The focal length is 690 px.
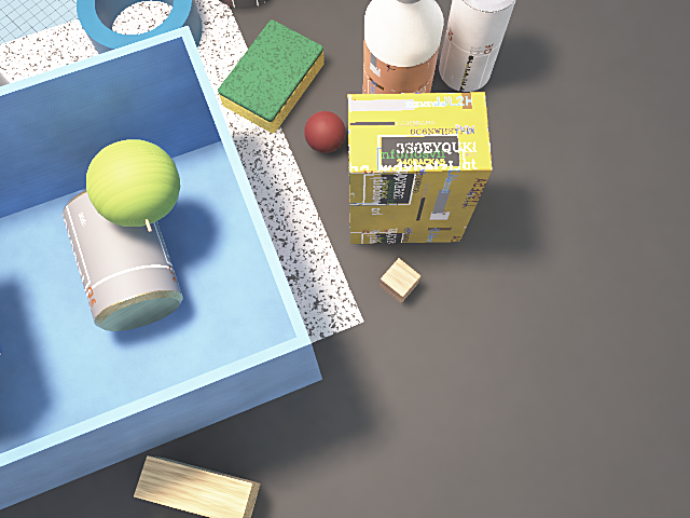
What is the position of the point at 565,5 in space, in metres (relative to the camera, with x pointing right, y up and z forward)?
(0.234, 0.268, 0.728)

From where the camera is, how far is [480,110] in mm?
511

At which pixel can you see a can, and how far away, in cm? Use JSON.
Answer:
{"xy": [121, 268], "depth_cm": 56.5}

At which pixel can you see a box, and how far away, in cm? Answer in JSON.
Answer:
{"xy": [415, 165], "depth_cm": 49.8}

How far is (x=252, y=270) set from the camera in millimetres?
640

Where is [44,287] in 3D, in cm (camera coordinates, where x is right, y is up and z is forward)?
(-27.3, -2.6, 63.8)

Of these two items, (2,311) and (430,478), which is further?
(2,311)

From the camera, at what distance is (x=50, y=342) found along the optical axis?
2.041 ft

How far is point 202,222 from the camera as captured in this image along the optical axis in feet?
2.149

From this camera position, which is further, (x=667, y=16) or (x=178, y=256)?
(x=667, y=16)

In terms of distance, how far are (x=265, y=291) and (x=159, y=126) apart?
0.572ft

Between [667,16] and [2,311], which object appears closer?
[2,311]

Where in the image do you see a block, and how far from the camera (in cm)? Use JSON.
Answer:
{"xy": [196, 489], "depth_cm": 53.9}

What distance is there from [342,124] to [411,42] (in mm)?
118

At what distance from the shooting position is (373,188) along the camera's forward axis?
52.6 cm

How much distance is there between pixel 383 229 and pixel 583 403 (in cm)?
23.3

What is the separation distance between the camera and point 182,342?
621mm

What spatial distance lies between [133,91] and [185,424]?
269 mm

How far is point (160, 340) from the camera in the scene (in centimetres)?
62.2

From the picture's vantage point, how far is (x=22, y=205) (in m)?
0.653

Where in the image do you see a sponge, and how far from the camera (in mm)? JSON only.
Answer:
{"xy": [272, 76], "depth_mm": 672}
